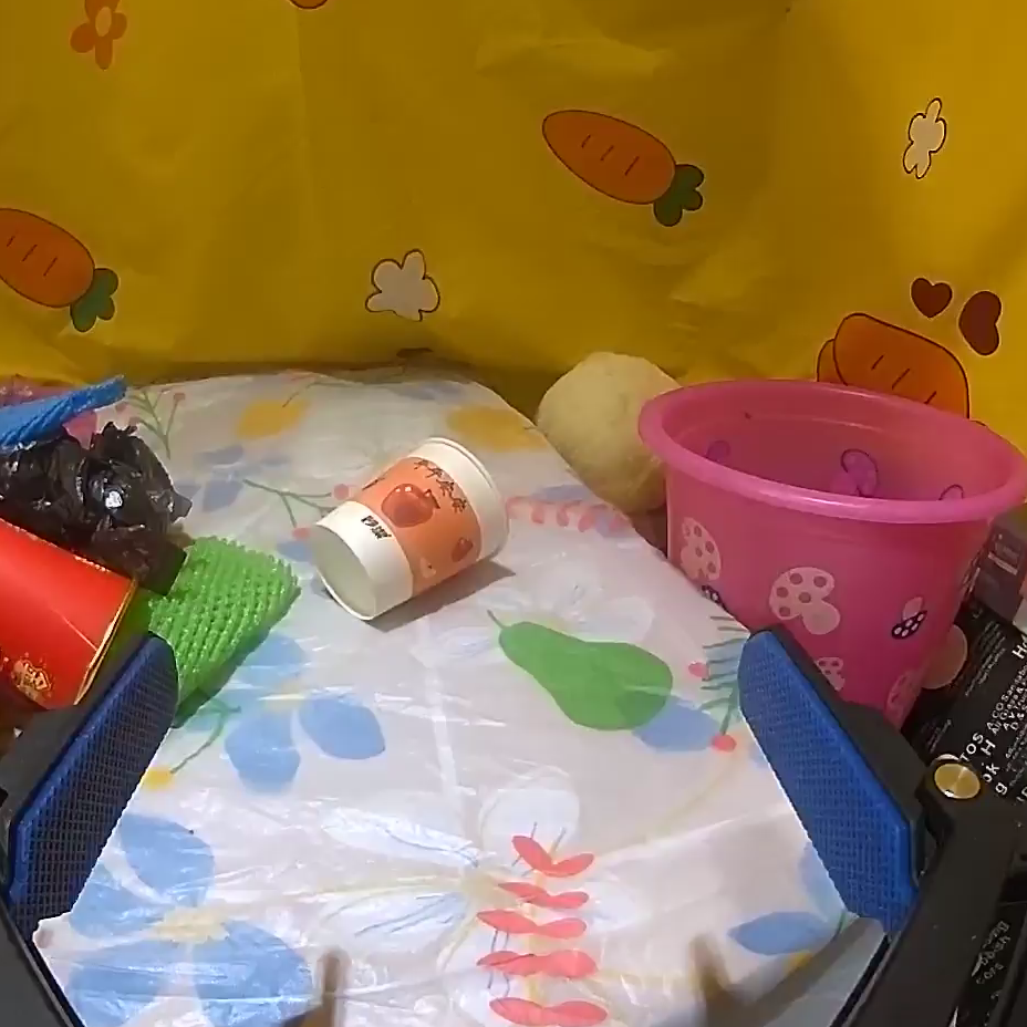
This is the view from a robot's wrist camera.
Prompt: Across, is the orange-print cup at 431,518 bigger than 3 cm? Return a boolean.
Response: true

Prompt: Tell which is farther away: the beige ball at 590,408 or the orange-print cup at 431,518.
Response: the beige ball

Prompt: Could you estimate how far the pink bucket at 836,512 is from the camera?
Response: 25.3 cm

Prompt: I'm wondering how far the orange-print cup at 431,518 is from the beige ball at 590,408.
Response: 27.0 cm

